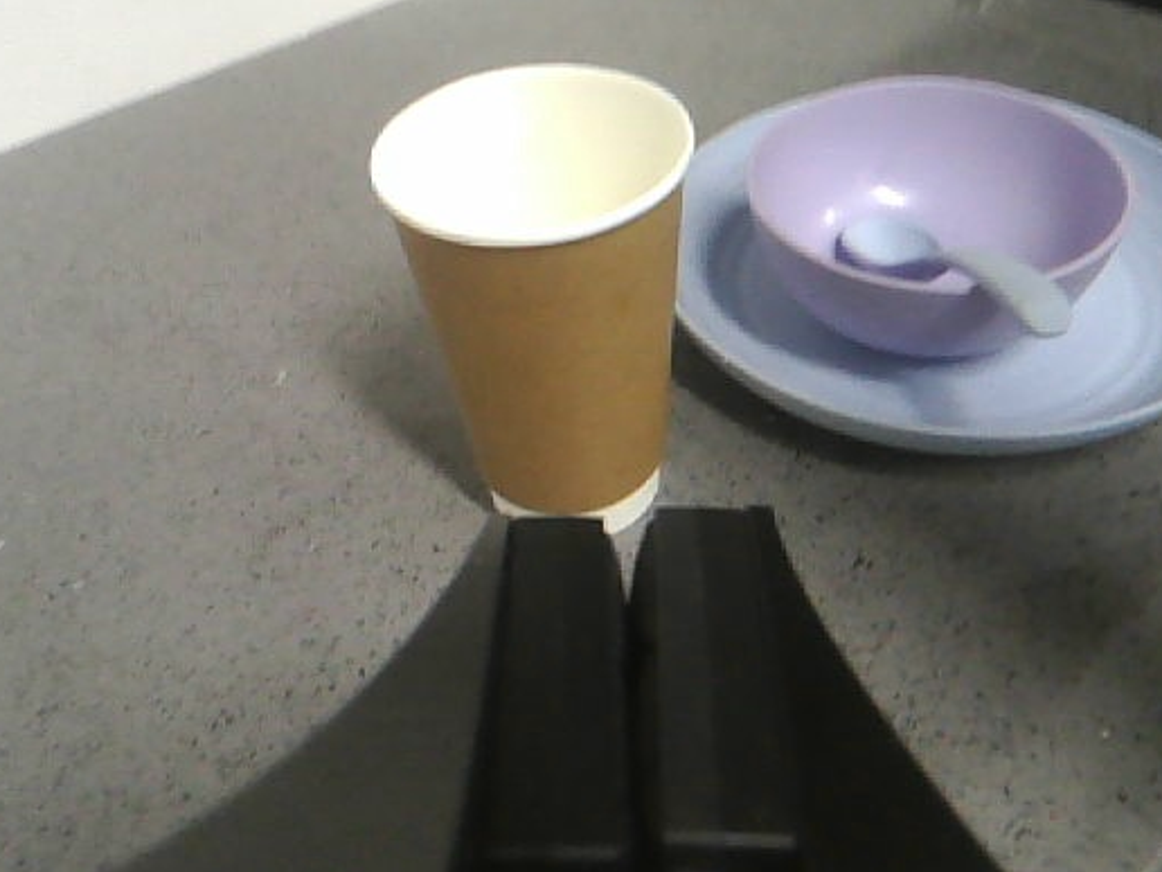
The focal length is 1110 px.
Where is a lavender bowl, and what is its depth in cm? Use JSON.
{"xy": [976, 161], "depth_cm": 45.2}
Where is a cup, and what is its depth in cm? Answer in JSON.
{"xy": [530, 179], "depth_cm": 34.6}
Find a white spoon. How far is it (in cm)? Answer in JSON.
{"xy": [881, 242], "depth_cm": 44.1}
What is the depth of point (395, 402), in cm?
41.8
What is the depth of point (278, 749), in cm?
31.1
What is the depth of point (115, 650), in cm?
34.1
